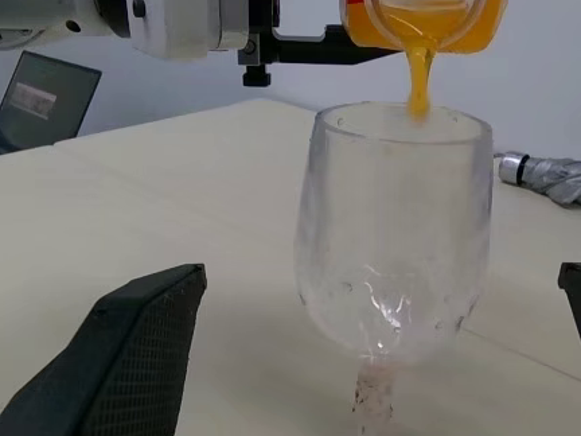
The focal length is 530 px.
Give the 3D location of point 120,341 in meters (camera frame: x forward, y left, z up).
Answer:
(0.070, 0.022, -0.016)

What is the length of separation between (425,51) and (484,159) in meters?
0.040

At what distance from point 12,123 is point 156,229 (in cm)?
75.3

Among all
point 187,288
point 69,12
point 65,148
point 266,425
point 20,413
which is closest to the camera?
point 20,413

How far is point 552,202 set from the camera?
527mm

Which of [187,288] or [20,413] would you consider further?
[187,288]

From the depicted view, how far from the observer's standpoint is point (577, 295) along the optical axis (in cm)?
9.4

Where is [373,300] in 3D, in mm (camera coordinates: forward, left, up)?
(172, -27, -27)

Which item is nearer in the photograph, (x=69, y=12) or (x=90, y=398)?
(x=90, y=398)

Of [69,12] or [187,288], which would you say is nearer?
[187,288]

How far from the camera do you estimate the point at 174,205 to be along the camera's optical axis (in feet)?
1.726

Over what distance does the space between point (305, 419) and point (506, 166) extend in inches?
15.97

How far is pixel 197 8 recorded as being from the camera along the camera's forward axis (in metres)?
0.157

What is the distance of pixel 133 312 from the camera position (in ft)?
0.246

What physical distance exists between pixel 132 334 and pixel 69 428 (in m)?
0.015

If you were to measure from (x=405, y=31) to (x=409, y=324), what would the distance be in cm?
9.5

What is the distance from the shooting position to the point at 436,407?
0.278 meters

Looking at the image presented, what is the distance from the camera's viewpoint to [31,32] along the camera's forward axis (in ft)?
0.715

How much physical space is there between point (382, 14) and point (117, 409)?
146mm

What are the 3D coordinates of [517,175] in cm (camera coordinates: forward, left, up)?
(56.0, -24.4, 4.5)

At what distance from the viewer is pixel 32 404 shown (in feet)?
0.202

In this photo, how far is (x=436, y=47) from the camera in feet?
0.561

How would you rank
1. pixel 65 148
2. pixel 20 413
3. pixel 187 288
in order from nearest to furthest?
pixel 20 413, pixel 187 288, pixel 65 148
